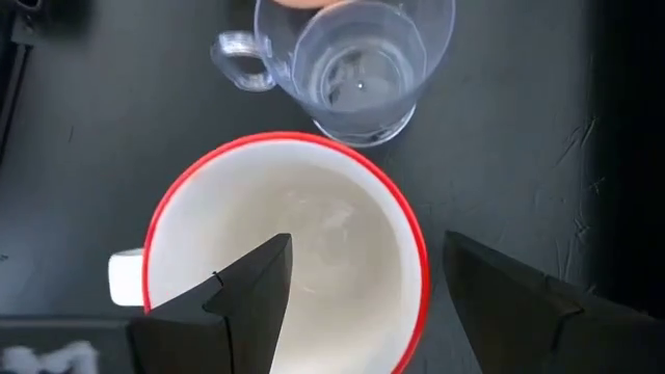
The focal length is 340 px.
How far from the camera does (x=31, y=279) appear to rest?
0.220m

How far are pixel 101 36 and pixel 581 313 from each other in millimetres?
289

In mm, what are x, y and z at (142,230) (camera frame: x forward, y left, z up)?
(213, 122, -27)

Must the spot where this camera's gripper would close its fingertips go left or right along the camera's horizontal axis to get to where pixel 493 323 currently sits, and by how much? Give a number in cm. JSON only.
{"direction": "right", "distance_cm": 2.6}

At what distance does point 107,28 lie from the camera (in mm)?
225

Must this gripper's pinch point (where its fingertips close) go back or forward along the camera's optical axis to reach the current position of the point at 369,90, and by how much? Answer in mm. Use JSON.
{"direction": "forward", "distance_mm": 79}

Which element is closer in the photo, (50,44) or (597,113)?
(597,113)

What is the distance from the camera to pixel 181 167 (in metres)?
0.212

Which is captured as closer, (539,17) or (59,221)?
(539,17)

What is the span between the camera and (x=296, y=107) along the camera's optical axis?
205 mm

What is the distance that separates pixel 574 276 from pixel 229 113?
22.0 cm

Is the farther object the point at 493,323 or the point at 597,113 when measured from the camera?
the point at 597,113

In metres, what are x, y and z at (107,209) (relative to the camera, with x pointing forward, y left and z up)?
(0.217, 0.147, -0.014)

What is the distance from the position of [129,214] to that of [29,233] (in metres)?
0.074

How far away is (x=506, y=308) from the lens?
0.238 feet

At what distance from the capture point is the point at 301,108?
20.5cm

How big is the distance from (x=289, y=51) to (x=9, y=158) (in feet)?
0.717

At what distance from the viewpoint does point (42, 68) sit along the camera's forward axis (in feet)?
0.754

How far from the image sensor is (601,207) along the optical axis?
181 millimetres

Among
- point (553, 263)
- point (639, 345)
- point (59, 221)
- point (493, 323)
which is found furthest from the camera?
point (59, 221)

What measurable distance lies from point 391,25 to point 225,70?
86mm

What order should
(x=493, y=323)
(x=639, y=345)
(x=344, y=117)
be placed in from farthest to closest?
(x=344, y=117) > (x=493, y=323) > (x=639, y=345)

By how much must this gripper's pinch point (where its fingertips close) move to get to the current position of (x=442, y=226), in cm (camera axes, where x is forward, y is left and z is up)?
(8.3, -5.1, -0.4)

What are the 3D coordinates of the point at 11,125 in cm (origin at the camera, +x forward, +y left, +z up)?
(23.0, 22.3, 4.3)

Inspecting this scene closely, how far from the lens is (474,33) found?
0.646 feet

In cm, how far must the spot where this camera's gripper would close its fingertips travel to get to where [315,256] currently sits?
4.8

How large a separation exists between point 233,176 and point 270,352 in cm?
5.4
